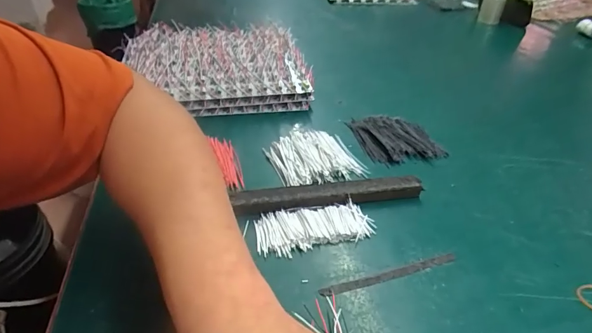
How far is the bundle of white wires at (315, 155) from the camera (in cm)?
47.9
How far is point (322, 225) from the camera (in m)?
0.39
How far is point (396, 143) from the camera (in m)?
0.52
